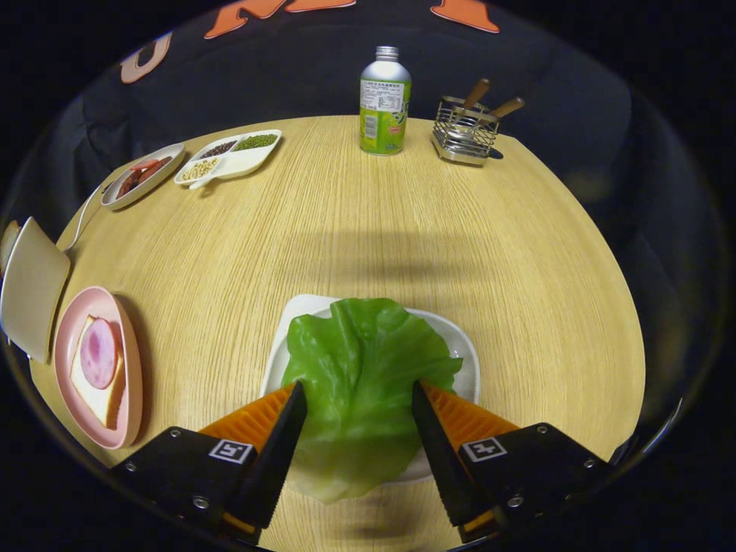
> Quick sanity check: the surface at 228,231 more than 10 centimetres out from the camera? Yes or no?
Yes.
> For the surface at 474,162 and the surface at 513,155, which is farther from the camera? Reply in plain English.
The farther one is the surface at 513,155.
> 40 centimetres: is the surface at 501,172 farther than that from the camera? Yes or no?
No.
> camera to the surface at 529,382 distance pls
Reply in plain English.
Estimated at 15.1 centimetres.
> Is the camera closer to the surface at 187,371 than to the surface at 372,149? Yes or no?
Yes.
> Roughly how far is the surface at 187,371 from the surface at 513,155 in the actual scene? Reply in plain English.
About 55.3 centimetres, straight-line.
